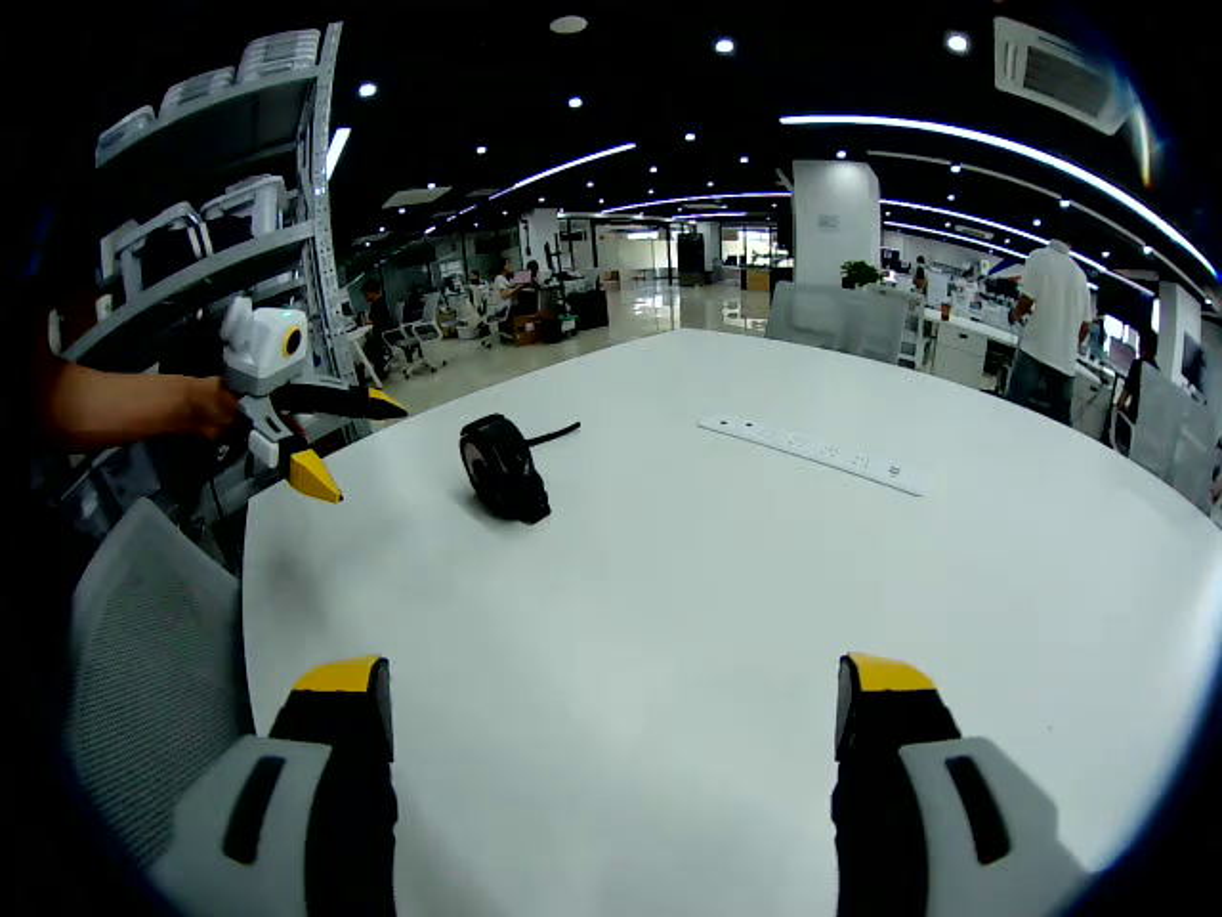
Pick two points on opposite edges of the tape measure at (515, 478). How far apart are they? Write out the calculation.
True span ≈ 8.1 cm
Opposite edges: (511, 519), (520, 431)
Span in the image = sqrt((520 - 511)^2 + (519 - 431)^2) = 88 px
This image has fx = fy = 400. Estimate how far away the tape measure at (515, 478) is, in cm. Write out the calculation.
Distance from the camera = focal length * true span / span in the image = 400 * 8.1 / 88 = 36.8 cm
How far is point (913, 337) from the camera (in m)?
2.114
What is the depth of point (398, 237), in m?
5.094
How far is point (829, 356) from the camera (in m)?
0.821
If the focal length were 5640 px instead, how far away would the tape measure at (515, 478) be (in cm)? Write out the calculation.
Distance from the camera = focal length * true span / span in the image = 5640 * 8.1 / 88 = 519.1 cm
